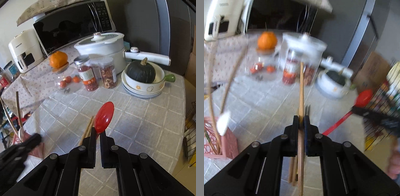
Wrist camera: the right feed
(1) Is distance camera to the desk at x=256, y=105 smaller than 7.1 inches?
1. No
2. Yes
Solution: 1. No
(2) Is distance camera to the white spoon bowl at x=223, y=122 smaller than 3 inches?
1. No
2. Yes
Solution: 1. No
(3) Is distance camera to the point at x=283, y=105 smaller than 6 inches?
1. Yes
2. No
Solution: 2. No
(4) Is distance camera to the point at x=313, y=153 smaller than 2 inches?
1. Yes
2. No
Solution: 2. No
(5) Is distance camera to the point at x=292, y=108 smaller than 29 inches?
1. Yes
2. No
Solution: 1. Yes
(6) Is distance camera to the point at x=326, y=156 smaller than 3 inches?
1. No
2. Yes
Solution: 2. Yes
